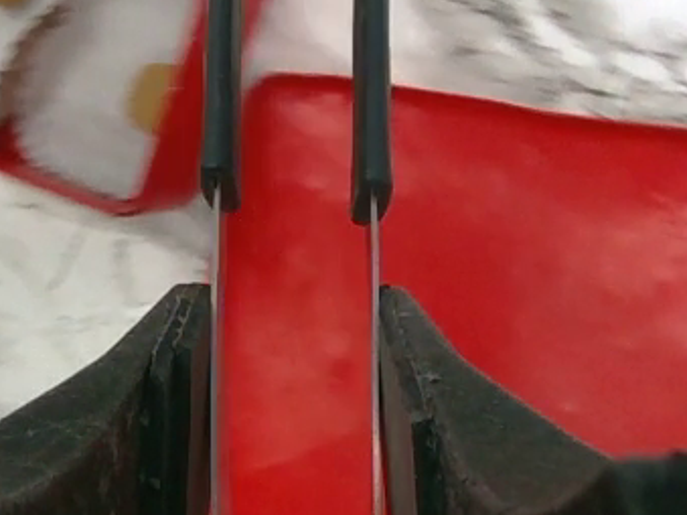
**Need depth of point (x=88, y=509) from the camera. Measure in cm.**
6.8 cm

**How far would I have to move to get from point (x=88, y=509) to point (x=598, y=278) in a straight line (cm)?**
27.7 cm

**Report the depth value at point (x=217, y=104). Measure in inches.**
5.6 in

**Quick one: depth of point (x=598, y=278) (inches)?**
12.6 in

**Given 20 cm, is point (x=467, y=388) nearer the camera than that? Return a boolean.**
true

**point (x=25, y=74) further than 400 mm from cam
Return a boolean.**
false

